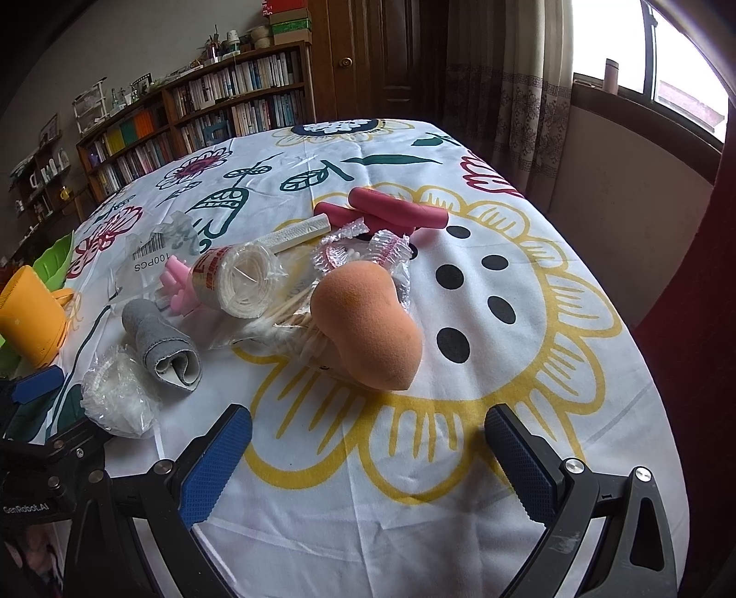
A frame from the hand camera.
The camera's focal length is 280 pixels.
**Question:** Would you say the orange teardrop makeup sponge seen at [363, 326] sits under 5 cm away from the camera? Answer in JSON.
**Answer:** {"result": false}

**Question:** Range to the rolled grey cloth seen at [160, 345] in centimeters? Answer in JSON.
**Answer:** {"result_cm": 10.6}

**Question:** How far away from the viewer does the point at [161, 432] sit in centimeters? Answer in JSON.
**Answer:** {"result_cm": 10.8}

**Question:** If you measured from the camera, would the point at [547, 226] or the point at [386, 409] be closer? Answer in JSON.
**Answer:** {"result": "point at [386, 409]"}

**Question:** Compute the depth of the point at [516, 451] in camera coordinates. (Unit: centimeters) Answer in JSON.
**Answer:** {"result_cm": 8.0}

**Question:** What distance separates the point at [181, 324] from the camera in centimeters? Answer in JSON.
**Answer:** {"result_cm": 15.0}

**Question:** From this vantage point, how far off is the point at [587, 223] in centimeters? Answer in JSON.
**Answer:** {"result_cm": 83.2}

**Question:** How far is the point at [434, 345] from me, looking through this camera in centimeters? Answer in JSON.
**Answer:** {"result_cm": 13.6}

